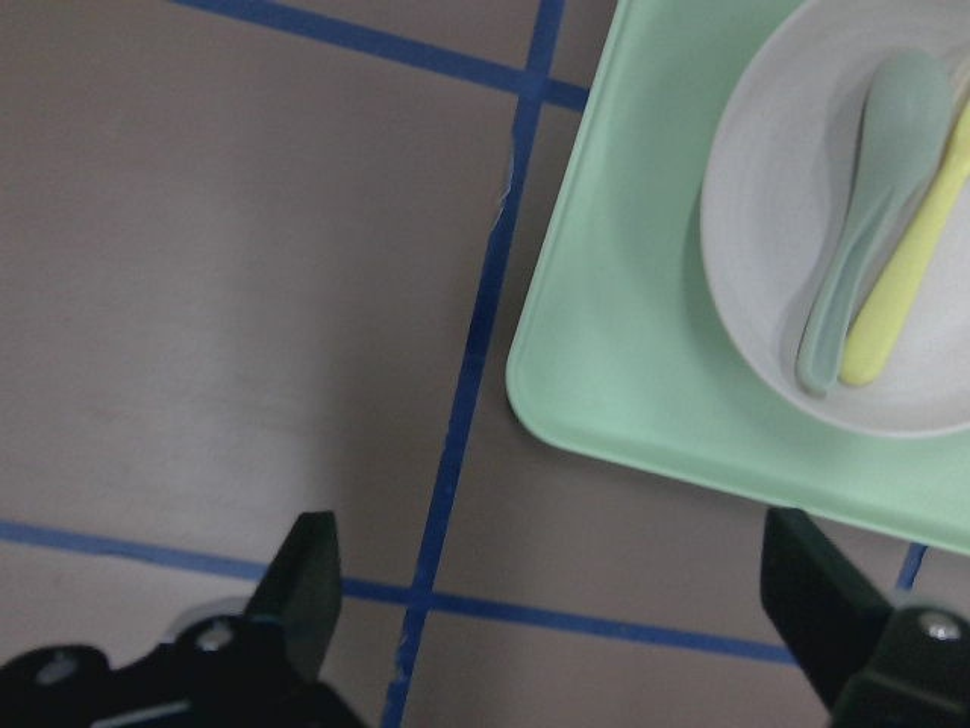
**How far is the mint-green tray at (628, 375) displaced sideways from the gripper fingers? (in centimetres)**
Around 4.3 cm right.

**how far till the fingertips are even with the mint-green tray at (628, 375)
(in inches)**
6.2 in more.

